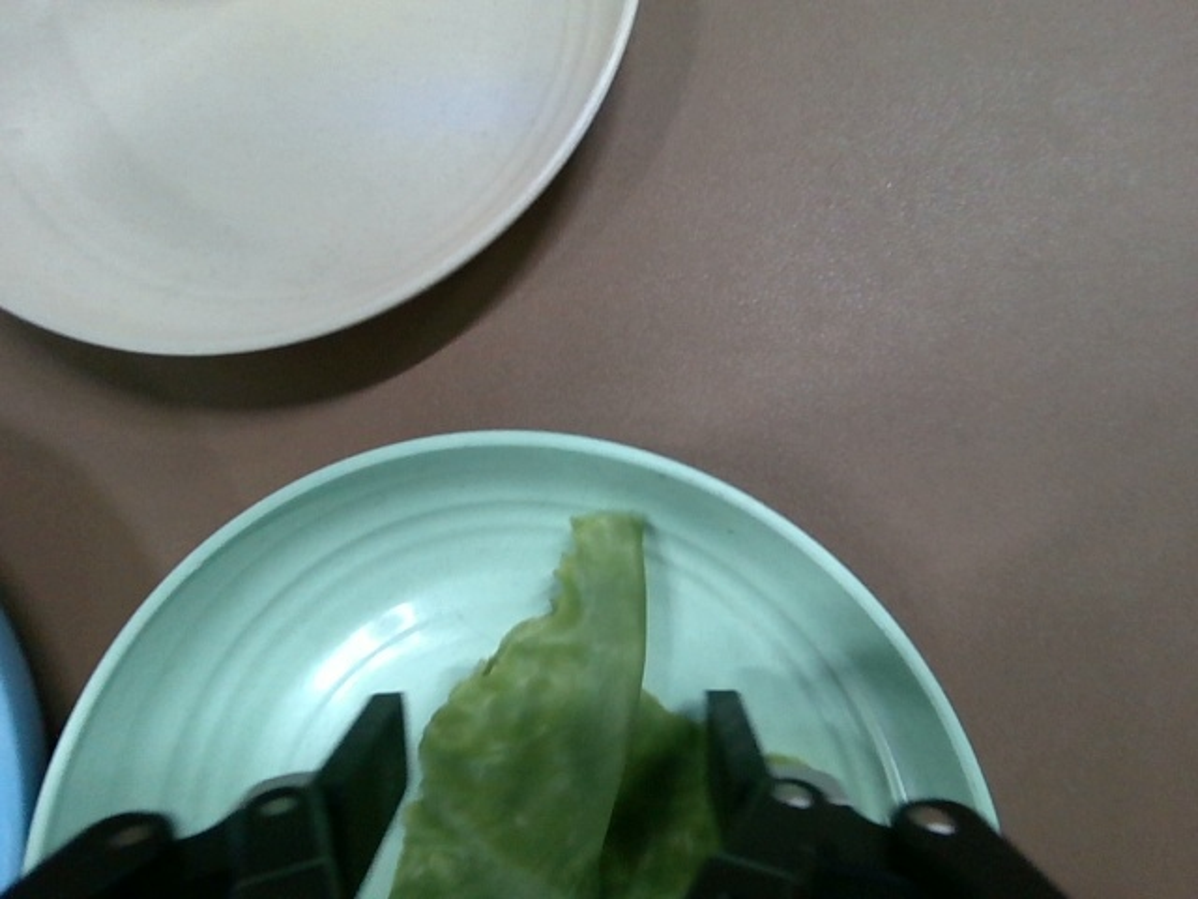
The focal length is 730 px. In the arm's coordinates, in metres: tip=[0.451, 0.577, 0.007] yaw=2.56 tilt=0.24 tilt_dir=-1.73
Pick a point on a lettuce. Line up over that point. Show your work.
Lettuce: pixel (543, 740)
Going straight down, the gripper lands at: (555, 716)
Gap right in the picture: about 0.000 m
Gap up in the picture: about 0.000 m
Picture right, in the arm's axes = (cos(yaw), sin(yaw)) = (cos(2.56), sin(2.56)) = (-0.836, 0.549)
Picture up, in the arm's axes = (-sin(yaw), cos(yaw)) = (-0.549, -0.836)
Move = gap right * picture right + gap up * picture up = 0.000 * (-0.836, 0.549) + 0.000 * (-0.549, -0.836) = (0.000, 0.000) m
Target = tip + move = (0.451, 0.577) + (0.000, 0.000) = (0.451, 0.577) m
Length of the move = sqrt(0.000^2 + 0.000^2) = 0.000 m
Lined up before the move (within 0.02 m)? 0.000 < 0.02, so yes
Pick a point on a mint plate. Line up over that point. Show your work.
Mint plate: pixel (300, 600)
Going straight down, the gripper lands at: (555, 716)
Gap right in the picture: about -0.053 m
Gap up in the picture: about 0.028 m
Picture right, in the arm's axes = (cos(yaw), sin(yaw)) = (cos(2.56), sin(2.56)) = (-0.836, 0.549)
Picture up, in the arm's axes = (-sin(yaw), cos(yaw)) = (-0.549, -0.836)
Move = gap right * picture right + gap up * picture up = -0.053 * (-0.836, 0.549) + 0.028 * (-0.549, -0.836) = (0.029, -0.053) m
Target = tip + move = (0.451, 0.577) + (0.029, -0.053) = (0.480, 0.524) m
Length of the move = sqrt(0.029^2 + (-0.053)^2) = 0.060 m
Lined up before the move (within 0.02 m)? 0.060 >= 0.02, so no
